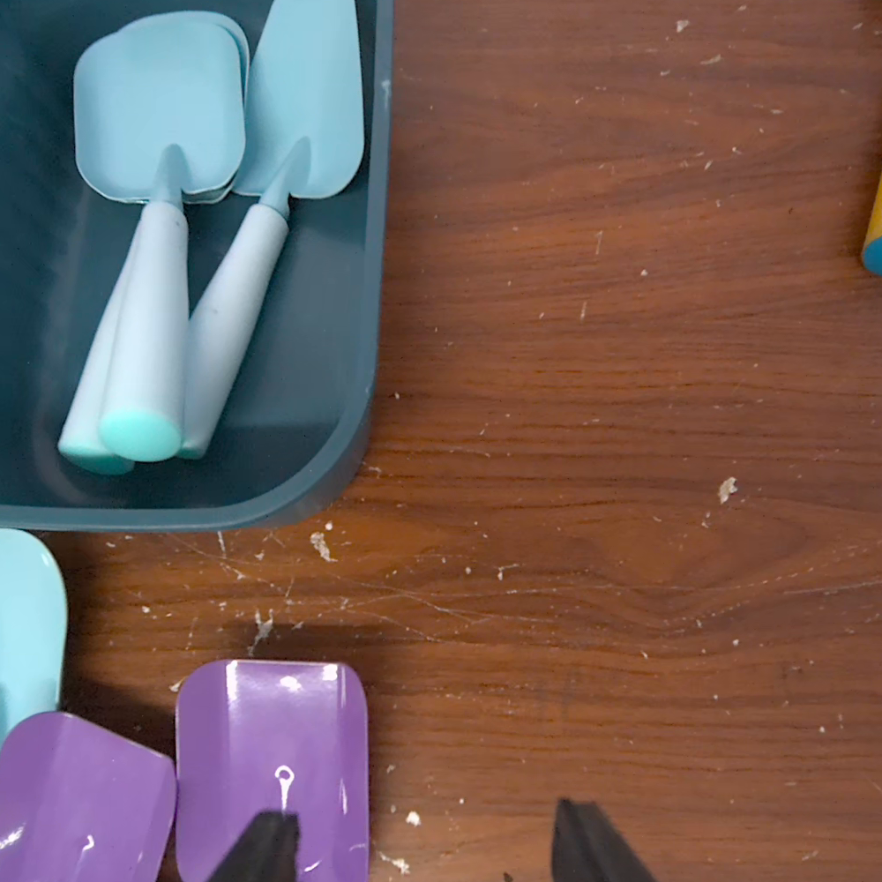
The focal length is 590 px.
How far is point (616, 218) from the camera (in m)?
0.27
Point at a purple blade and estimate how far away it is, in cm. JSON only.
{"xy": [272, 734], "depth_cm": 21.1}
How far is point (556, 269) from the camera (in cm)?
26.3
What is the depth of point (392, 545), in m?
0.24
